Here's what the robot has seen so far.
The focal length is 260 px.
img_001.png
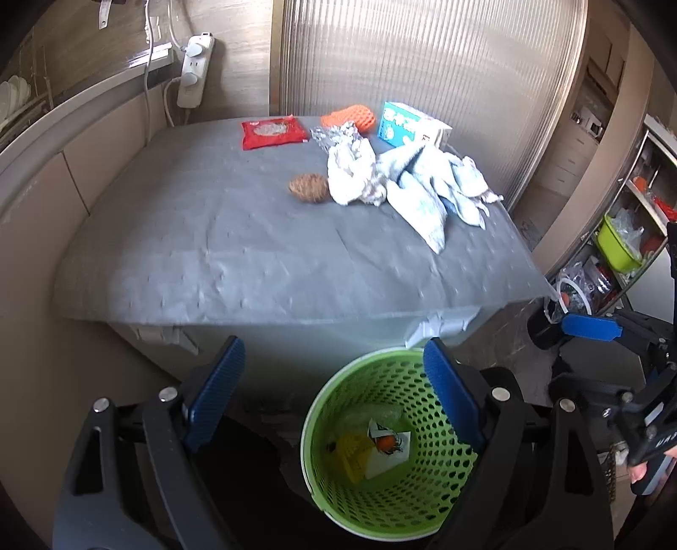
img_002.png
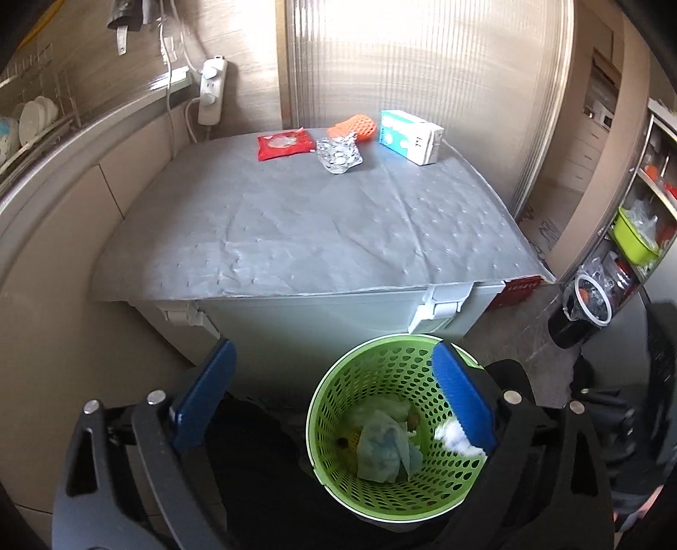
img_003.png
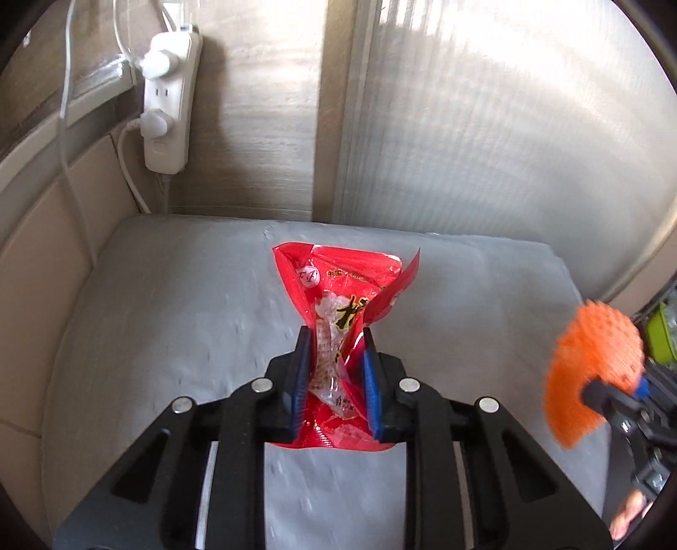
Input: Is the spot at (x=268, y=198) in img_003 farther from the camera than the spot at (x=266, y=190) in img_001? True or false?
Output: true
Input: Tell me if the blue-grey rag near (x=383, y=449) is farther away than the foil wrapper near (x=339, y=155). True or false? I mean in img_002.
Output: true
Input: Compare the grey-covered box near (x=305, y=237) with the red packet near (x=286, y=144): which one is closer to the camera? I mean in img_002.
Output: grey-covered box
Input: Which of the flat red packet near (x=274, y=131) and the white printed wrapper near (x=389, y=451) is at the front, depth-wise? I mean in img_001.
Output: flat red packet
